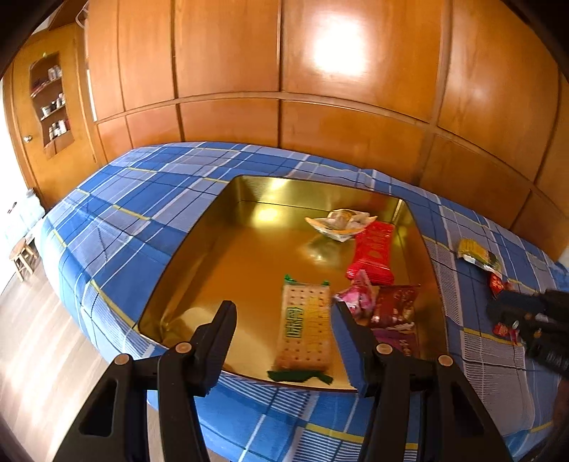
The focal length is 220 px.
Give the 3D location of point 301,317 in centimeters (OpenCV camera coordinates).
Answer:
(1.7, 6.5, 19.6)

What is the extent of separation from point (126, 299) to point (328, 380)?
0.823 feet

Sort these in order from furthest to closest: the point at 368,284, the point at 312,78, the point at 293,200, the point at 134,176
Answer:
1. the point at 134,176
2. the point at 312,78
3. the point at 293,200
4. the point at 368,284

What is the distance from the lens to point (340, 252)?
0.286m

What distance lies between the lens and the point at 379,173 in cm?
45.6

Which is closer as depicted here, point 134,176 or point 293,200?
point 293,200

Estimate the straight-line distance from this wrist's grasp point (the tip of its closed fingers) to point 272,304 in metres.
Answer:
0.104

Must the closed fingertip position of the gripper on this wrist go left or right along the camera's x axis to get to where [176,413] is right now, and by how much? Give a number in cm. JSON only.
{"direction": "left", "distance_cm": 2.9}

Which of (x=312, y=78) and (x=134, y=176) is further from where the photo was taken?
(x=134, y=176)

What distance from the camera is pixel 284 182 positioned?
1.064ft

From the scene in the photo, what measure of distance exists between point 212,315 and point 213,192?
10.00 inches

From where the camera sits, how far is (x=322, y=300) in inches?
8.24

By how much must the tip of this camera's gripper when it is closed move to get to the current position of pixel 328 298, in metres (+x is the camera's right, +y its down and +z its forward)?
(0.046, 0.016, 0.081)

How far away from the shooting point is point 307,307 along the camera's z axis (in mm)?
203

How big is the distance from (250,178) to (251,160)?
187mm

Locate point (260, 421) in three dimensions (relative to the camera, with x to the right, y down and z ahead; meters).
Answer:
(-0.019, 0.150, 0.144)

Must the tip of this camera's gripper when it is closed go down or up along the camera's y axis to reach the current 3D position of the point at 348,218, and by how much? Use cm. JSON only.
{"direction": "up", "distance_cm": 7.3}

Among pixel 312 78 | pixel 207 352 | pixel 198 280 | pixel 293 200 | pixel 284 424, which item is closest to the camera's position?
pixel 207 352

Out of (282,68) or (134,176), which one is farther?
(134,176)

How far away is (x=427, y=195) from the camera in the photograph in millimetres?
415

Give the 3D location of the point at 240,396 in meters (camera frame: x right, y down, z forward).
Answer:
(-0.037, 0.133, 0.159)

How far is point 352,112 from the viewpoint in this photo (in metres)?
0.425

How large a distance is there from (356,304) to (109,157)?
1385mm

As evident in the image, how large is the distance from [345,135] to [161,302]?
516 millimetres

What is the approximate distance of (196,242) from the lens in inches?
9.77

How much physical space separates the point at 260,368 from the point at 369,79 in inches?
22.19

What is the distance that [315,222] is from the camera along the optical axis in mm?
273
